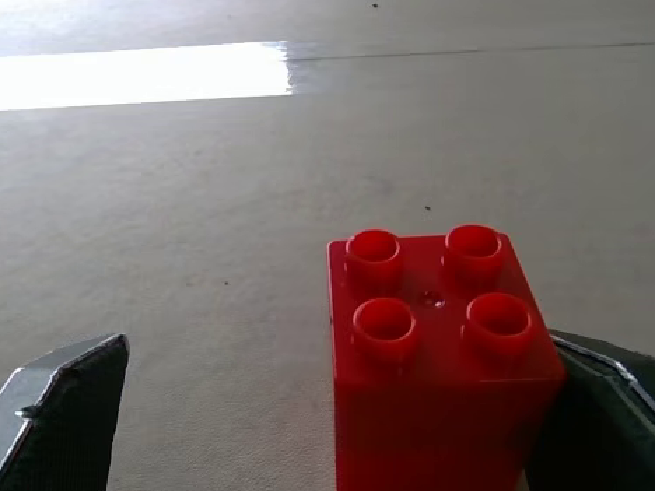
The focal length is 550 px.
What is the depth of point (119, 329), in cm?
13.7
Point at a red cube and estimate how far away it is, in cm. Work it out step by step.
Pixel: (451, 372)
Endpoints: (334, 368), (559, 360)
Apparent size = √((559 - 334)² + (368 - 360)²) = 225 px
Real size ≈ 3.1 cm
Distance from the camera = focal length · real size / apparent size = 550 · 3.1 / 225 = 7.6 cm
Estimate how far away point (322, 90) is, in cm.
21.8
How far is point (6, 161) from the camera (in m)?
0.20
